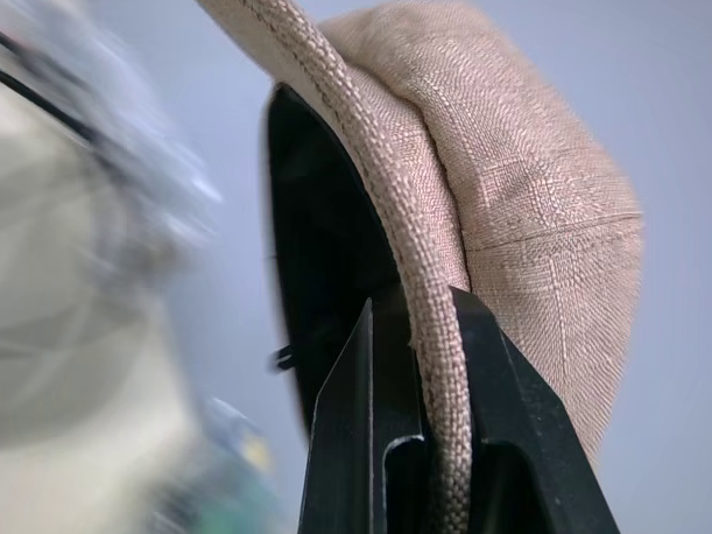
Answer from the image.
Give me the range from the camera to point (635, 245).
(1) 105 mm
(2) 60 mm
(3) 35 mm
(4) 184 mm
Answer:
(1) 105 mm
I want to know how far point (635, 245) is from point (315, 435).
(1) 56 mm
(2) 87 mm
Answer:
(2) 87 mm
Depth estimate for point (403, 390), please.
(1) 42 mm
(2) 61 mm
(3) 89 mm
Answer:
(2) 61 mm
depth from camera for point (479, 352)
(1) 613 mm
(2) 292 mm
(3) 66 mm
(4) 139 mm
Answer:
(3) 66 mm
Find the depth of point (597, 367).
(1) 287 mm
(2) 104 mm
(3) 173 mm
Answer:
(2) 104 mm
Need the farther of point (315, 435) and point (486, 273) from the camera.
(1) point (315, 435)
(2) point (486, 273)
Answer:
(2) point (486, 273)
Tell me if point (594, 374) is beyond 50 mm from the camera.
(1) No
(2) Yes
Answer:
(2) Yes
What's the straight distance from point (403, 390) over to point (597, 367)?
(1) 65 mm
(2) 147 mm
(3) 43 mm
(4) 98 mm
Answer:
(1) 65 mm
